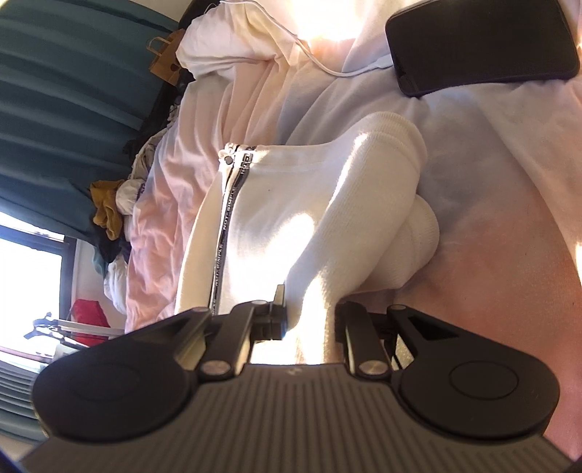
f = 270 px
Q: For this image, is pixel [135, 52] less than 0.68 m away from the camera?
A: no
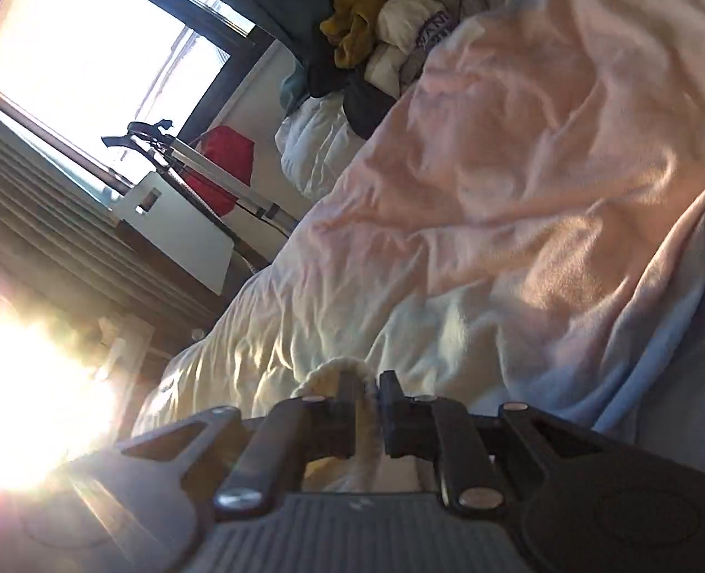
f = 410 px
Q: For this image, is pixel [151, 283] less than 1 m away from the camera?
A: no
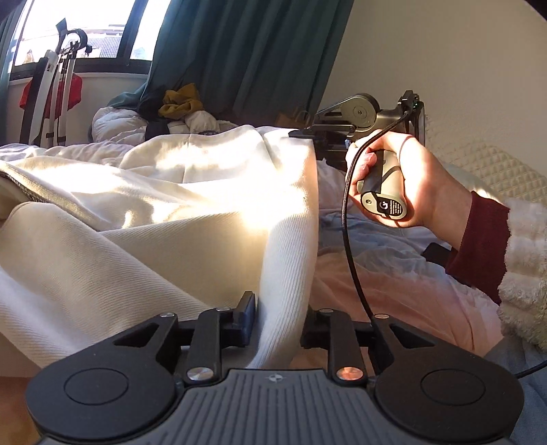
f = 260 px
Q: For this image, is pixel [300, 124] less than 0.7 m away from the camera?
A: no
